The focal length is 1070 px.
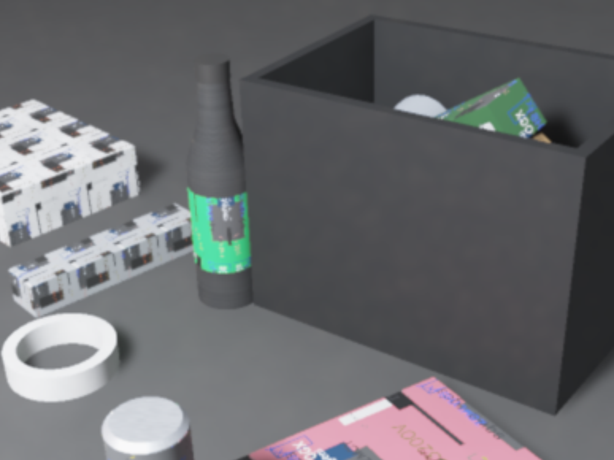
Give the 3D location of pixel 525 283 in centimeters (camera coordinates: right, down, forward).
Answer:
(16.3, 4.0, 80.7)

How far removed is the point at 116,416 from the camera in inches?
25.11

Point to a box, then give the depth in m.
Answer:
(24,170), 1.137 m

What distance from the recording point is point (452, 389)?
875 mm

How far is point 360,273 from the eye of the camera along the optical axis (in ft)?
2.958

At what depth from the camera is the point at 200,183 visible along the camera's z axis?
936 millimetres

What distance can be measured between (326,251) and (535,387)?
0.679 ft

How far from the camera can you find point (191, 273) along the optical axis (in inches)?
41.45

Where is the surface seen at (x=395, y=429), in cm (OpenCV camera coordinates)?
(6.7, 15.0, 80.7)

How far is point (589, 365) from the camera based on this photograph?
2.882 ft

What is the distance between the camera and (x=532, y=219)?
78.1 centimetres

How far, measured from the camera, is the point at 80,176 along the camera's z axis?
3.763 feet

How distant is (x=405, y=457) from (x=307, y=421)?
98 millimetres
